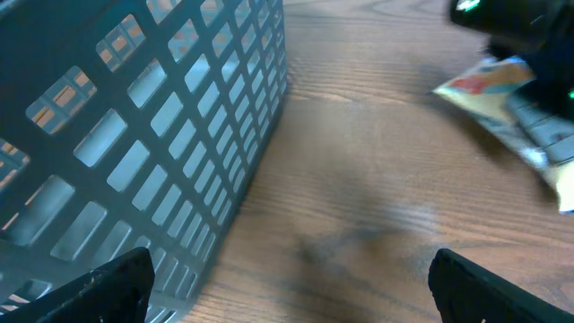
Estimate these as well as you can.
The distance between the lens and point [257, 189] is 13.6 in.
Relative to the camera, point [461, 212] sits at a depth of 11.7 in.
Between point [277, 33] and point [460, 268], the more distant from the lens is point [277, 33].
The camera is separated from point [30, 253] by 4.3 in.
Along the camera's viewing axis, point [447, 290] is 3.4 in out.
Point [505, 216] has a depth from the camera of 11.3 in.
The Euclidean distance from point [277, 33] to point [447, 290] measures 11.0 in.
